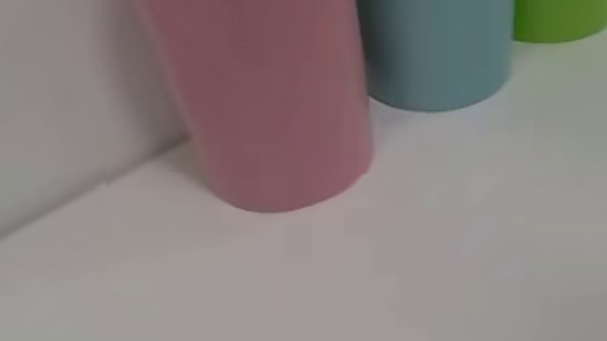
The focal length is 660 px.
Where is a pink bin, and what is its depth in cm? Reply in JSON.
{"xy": [250, 0], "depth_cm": 40.4}
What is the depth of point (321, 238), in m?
0.51
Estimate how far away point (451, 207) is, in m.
0.51
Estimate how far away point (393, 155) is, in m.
0.57
